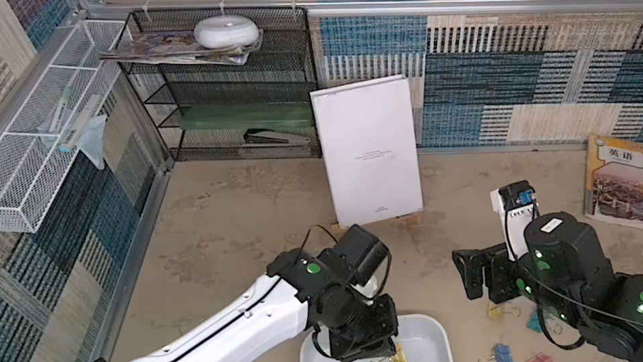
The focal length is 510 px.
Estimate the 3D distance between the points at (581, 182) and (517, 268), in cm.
62.0
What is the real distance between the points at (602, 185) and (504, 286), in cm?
61.8
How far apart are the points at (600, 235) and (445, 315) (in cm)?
37.6
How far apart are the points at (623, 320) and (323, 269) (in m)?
0.313
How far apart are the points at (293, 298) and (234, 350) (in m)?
0.083
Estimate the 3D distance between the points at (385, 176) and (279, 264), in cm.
41.8
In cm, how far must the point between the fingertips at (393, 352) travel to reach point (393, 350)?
1.5
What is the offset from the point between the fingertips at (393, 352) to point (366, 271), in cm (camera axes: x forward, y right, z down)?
-12.5, -3.6, -14.1
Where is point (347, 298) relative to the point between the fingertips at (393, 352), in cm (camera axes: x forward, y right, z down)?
-16.8, -5.7, -11.5
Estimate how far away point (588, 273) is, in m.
0.515
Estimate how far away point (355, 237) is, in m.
0.651
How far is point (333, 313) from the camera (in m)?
0.599
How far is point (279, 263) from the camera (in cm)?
57.5
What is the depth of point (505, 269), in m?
0.634
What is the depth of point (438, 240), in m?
1.061
